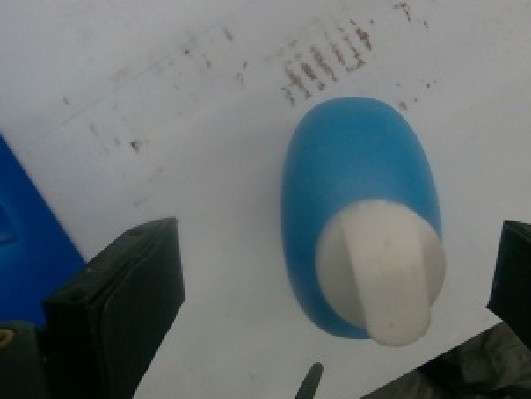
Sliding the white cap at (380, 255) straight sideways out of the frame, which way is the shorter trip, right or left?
Right.
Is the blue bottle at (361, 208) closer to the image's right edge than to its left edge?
Yes.
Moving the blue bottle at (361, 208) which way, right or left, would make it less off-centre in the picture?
Left.
